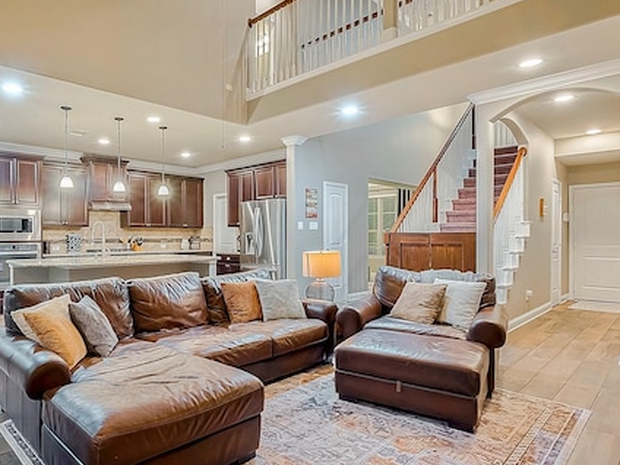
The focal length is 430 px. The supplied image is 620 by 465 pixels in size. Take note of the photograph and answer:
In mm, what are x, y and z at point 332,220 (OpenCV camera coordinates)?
(325, -215, 7172)

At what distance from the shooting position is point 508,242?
5.46 metres

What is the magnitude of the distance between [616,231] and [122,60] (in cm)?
804

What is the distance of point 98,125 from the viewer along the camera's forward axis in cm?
542

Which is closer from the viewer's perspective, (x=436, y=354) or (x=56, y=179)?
(x=436, y=354)

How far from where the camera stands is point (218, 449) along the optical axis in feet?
6.95

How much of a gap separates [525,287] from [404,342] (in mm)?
3660

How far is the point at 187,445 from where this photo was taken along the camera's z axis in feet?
6.48

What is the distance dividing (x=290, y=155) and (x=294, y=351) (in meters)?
3.57

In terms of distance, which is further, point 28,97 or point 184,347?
point 28,97

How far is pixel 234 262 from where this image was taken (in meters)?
7.60

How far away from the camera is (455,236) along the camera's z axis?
5860mm

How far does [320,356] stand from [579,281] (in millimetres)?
6166

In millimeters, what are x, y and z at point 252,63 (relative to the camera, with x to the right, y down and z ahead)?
(-809, -2294, 5656)

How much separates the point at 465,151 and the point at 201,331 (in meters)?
5.56

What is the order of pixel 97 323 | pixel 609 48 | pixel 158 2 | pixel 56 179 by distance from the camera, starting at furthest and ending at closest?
pixel 56 179, pixel 158 2, pixel 609 48, pixel 97 323

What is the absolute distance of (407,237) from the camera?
247 inches

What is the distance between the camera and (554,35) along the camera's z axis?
3.46m

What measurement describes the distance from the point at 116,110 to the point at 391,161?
5424mm

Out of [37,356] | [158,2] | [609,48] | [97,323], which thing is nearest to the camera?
[37,356]

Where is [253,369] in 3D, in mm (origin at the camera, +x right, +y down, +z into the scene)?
(-455, 1056, 3287)

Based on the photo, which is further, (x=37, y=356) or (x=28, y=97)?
(x=28, y=97)

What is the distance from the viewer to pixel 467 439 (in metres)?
2.72
